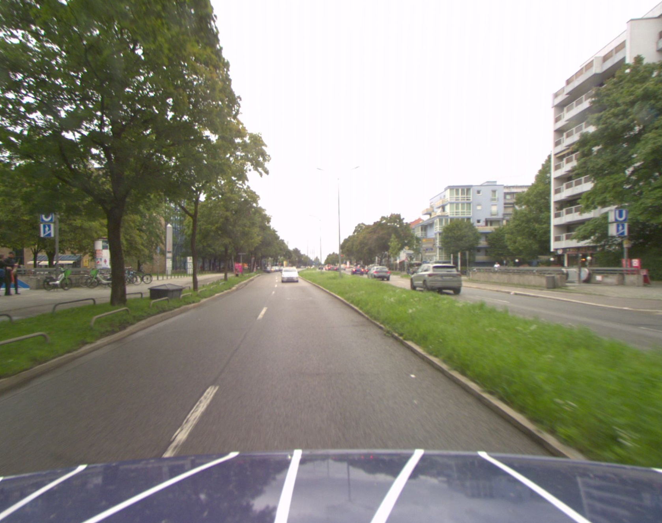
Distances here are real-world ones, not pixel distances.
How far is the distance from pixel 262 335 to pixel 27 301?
10.9m

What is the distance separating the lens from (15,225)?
1170 inches

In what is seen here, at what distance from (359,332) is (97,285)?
57.7 feet

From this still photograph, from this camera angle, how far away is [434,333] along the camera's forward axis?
255 inches

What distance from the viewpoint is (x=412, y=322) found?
7.55m

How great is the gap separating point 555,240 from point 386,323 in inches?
1772

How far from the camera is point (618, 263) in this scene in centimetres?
2700

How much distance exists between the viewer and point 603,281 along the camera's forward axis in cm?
2246

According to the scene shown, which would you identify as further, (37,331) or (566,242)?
(566,242)

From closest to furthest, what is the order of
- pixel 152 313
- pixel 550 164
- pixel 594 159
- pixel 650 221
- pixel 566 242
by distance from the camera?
pixel 152 313
pixel 594 159
pixel 650 221
pixel 566 242
pixel 550 164

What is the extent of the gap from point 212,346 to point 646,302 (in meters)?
15.8

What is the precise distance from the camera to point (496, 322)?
757 cm

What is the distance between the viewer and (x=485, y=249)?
70817mm

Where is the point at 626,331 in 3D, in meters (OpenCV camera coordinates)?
(6.60, 1.59, 8.75)

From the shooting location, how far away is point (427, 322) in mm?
7671

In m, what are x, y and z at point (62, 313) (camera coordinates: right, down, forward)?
(-7.97, 1.55, 9.89)

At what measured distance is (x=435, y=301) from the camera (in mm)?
10550

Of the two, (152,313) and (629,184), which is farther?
(629,184)

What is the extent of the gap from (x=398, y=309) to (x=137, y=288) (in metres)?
18.7

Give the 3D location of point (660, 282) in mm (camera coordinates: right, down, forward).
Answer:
(18228, 1222, 21890)

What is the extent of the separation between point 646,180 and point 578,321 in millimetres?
19786

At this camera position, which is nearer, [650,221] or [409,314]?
[409,314]

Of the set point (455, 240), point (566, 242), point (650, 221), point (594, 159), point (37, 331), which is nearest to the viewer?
point (37, 331)
